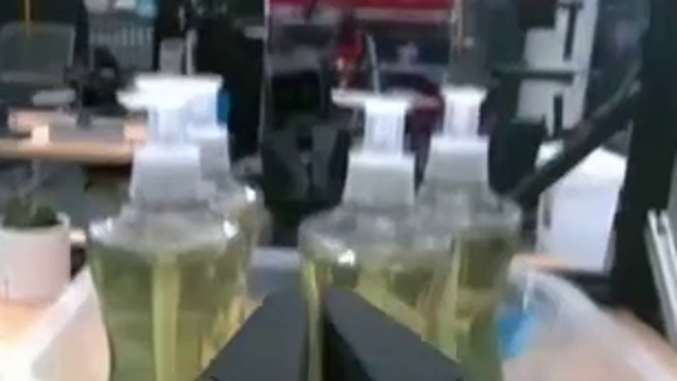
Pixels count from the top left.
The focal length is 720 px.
Query: How far away does the surface at (190, 157) sit from the point where this was shot?
A) 12.7 centimetres B) 54.8 centimetres C) 26.3 centimetres
Result: C) 26.3 centimetres
Query: How far does the surface at (406, 78) lie from the point of view of this shot?
A) 305.0 centimetres B) 499.2 centimetres C) 817.1 centimetres D) 186.3 centimetres
Result: B) 499.2 centimetres
Query: i need the depth for the surface at (492, 58)
A) 307.1 centimetres B) 481.2 centimetres
Result: B) 481.2 centimetres
Query: Relative to the surface at (199, 342), how far back does the surface at (622, 27) sit?
A) 434.7 centimetres B) 972.7 centimetres C) 650.2 centimetres D) 1455.2 centimetres
Result: A) 434.7 centimetres
Query: What's the z-distance of the surface at (420, 331) from the camera?
A) 27.9 centimetres B) 58.7 centimetres
Result: A) 27.9 centimetres
